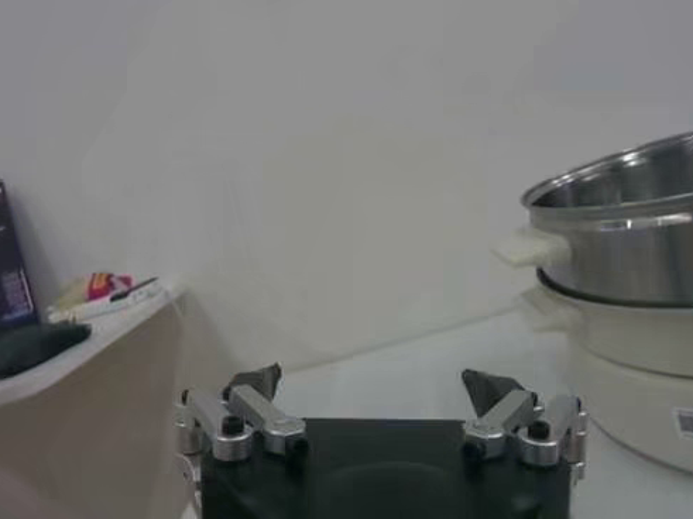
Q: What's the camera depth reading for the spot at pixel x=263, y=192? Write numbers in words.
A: Seventy-four centimetres.
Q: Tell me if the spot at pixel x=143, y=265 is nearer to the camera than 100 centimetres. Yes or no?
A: Yes.
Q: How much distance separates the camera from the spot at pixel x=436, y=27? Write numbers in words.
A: Sixty-six centimetres.
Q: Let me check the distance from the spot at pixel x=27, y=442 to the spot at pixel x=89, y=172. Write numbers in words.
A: Fifty-three centimetres.
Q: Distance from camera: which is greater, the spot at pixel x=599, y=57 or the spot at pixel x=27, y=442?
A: The spot at pixel x=27, y=442.
